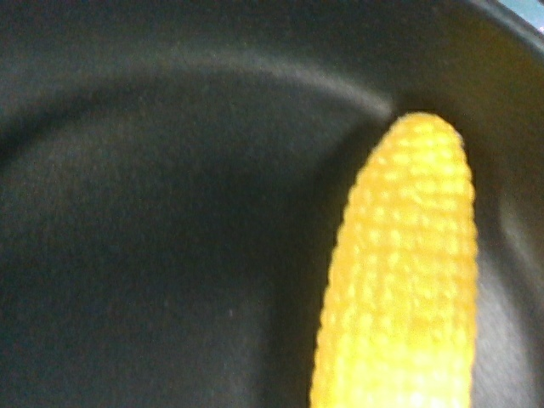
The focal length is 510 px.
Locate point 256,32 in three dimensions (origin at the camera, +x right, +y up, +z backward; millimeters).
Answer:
(-4, 43, -129)

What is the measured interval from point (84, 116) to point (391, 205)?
0.083 meters

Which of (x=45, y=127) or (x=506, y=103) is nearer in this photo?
(x=506, y=103)

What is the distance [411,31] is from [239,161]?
0.053m

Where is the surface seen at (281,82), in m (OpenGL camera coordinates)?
(0.002, 0.032, -0.135)

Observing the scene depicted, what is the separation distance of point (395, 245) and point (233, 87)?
60mm

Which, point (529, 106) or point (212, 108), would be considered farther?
point (212, 108)

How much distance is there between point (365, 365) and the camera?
0.108 m

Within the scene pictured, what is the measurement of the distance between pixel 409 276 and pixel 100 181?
8.3 cm

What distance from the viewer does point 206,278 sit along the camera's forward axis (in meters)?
0.137

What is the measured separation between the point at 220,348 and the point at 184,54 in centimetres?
7.7

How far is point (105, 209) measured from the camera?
138 mm

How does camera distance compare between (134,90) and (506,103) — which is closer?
(506,103)

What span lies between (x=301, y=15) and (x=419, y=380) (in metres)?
0.086

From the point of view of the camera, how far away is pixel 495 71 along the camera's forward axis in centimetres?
11.2

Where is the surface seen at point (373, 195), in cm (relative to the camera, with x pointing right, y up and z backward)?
(2.3, 0.2, -11.6)

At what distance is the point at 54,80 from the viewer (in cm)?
13.4

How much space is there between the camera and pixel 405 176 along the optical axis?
4.53 inches

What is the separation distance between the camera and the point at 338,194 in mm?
137

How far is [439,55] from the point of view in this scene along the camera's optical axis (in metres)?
0.117

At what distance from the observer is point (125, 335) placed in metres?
0.138
